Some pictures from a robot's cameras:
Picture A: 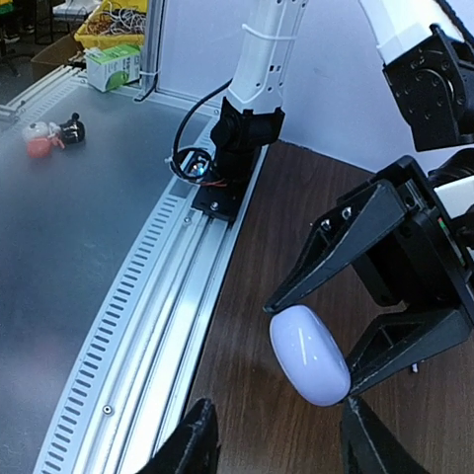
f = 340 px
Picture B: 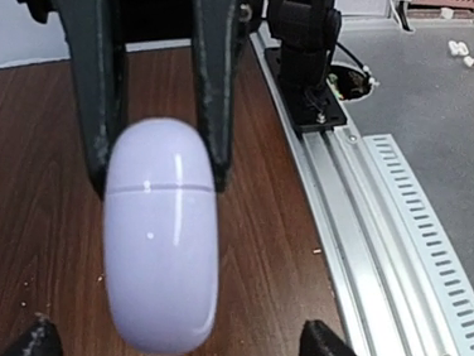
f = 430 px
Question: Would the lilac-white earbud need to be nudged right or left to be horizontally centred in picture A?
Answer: left

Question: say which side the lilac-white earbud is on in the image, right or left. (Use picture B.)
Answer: left

